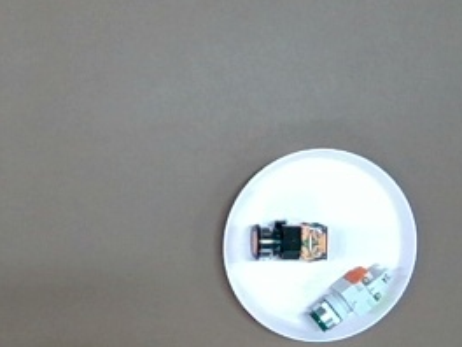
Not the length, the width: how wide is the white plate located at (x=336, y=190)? around 0.183 m
